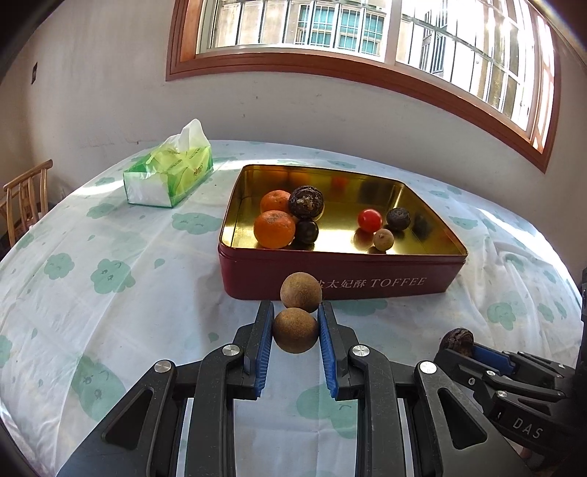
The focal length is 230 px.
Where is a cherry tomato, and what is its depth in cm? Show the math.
Pixel: (369, 220)
Edge pixels: (369, 208), (369, 233)
Span in pixels = 233 - 208 = 25 px
Actual span ≈ 3.0 cm
Depth = focal length * actual span / span in pixels = 230 * 3.0 / 25 = 27.6 cm
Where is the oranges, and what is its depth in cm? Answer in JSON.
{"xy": [274, 228], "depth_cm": 21.1}
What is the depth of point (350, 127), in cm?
60.1
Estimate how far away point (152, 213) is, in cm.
25.8
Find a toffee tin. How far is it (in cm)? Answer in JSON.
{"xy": [341, 273], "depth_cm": 16.7}
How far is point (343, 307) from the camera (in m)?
0.182
